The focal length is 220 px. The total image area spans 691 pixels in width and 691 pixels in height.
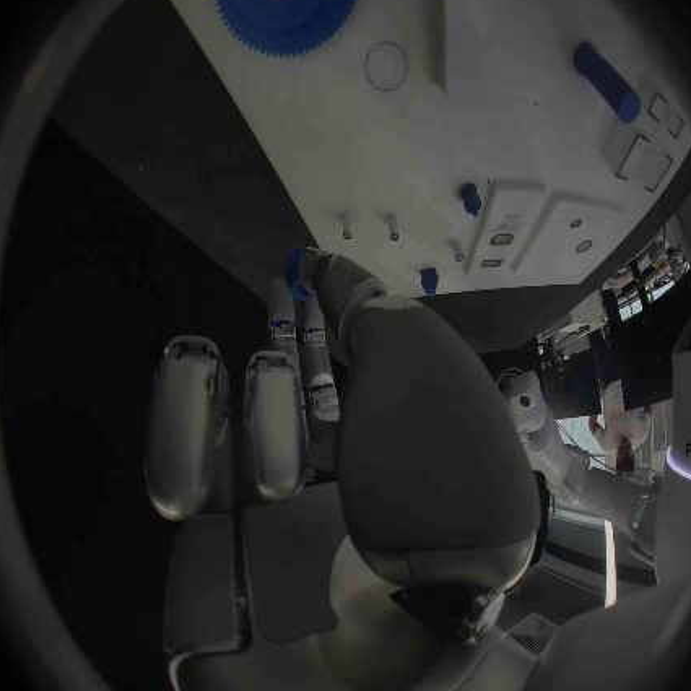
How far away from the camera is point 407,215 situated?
0.562 ft

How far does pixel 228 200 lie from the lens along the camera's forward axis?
0.494 feet

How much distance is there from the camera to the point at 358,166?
133 mm

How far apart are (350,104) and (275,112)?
1.69 inches

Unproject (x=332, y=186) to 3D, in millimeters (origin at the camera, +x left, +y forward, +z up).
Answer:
(10, 146, 94)

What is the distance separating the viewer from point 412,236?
19.4cm

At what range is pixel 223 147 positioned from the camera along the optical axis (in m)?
0.112

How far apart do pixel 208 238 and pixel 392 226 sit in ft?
0.567

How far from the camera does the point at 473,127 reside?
0.322ft

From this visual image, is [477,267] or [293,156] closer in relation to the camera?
[293,156]

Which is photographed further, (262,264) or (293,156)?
(262,264)

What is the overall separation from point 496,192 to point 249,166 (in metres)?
0.184

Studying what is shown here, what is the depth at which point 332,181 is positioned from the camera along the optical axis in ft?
0.470

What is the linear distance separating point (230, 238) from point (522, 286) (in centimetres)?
38.0

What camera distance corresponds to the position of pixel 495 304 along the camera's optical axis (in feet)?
1.040

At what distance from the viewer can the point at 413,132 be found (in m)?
0.109

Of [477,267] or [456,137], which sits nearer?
[456,137]

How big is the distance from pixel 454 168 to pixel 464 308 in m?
0.241

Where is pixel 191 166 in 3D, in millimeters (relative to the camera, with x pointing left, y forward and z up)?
(112, 117, 104)

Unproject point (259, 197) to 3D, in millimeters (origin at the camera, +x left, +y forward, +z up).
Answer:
(69, 153, 94)

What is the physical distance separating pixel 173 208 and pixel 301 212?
116mm
